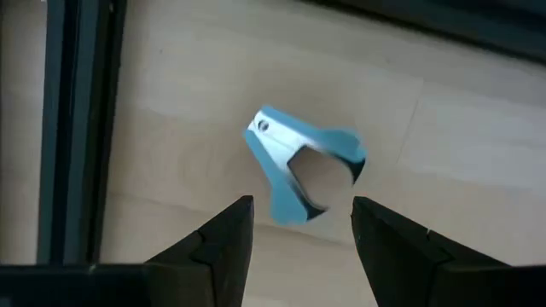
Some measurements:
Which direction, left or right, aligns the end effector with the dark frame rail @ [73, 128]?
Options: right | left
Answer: left
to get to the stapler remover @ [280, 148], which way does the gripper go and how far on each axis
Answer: Left by 0.8 centimeters, up by 1.7 centimeters and forward by 1.8 centimeters
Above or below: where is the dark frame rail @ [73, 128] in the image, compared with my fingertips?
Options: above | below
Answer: above
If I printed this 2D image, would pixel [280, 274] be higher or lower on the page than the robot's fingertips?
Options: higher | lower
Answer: lower
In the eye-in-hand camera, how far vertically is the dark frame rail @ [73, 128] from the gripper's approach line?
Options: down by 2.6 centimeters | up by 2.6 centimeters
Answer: up by 2.6 centimeters
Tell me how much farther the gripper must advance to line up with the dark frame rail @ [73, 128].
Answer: 1.8 centimeters
